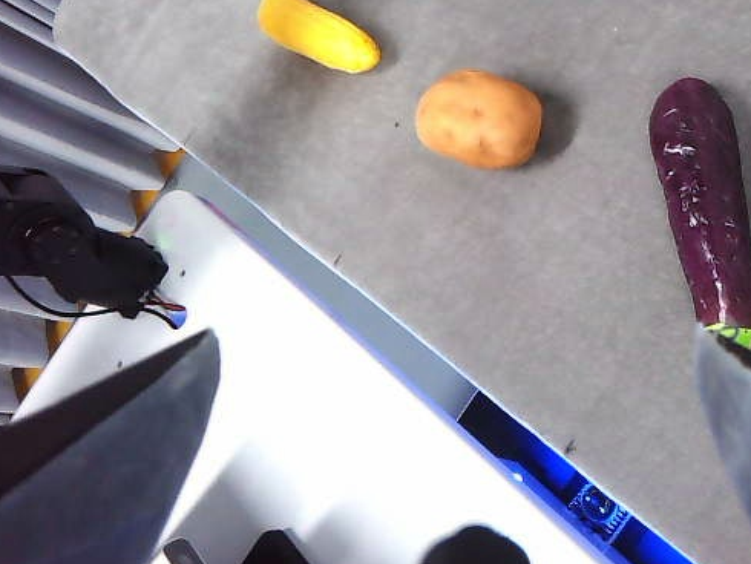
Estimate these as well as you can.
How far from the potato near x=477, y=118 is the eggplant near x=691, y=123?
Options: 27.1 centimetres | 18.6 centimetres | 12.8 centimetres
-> 12.8 centimetres
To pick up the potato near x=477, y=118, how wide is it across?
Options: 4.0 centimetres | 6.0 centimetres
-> 6.0 centimetres
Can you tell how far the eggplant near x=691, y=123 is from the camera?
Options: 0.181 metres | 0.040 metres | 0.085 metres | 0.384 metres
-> 0.384 metres
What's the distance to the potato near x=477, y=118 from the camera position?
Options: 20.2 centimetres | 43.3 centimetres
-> 43.3 centimetres
